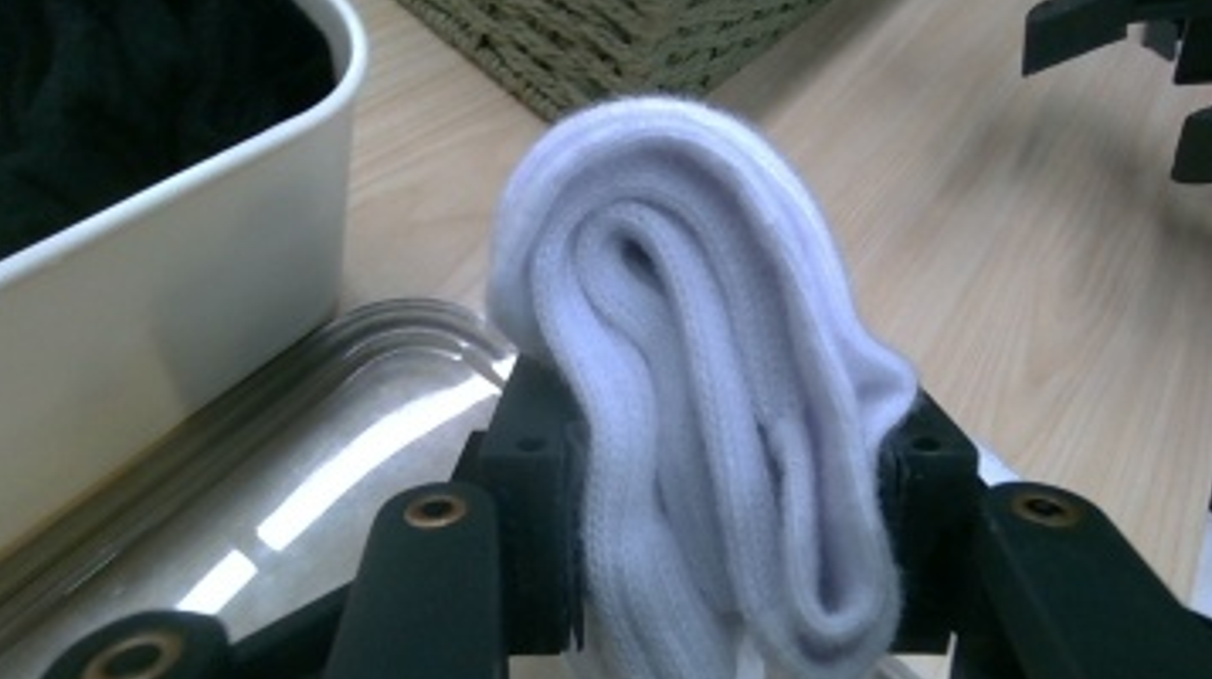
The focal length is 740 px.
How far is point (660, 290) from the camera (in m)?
0.086
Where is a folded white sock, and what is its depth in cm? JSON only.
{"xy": [707, 392], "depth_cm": 8.0}
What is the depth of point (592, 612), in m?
0.082
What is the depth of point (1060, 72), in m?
0.374
